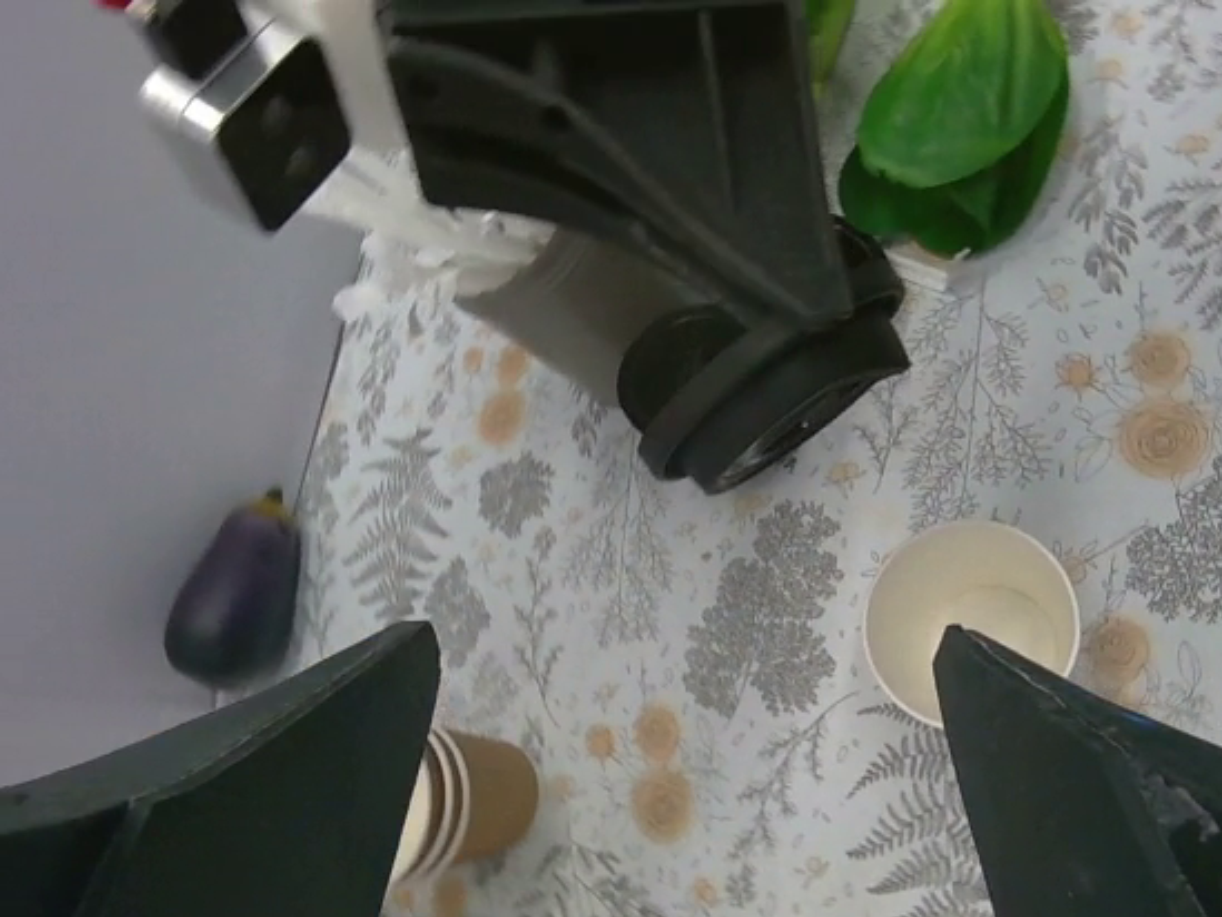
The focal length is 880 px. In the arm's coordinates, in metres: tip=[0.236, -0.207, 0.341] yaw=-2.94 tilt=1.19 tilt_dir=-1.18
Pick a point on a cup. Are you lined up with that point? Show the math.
Cup: pixel (982, 577)
Where the gripper would land, going straight down: (969, 737)
Error right in the image ≈ 0.015 m
Error up in the image ≈ 0.074 m
Image right, in the arm's axes = (cos(yaw), sin(yaw)) = (cos(-2.94), sin(-2.94)) = (-0.980, -0.200)
Image up, in the arm's axes = (-sin(yaw), cos(yaw)) = (0.200, -0.980)
Move = error right × image right + error up × image up = 0.015 × (-0.980, -0.200) + 0.074 × (0.200, -0.980) = (0.000, -0.076) m
Goal = tip + move = (0.236, -0.207) + (0.000, -0.076) = (0.236, -0.283) m
Length of the move = √(0.000² + (-0.076)²) = 0.076 m
Lined up (within 0.02 m)? 0.076 ≥ 0.02, so no
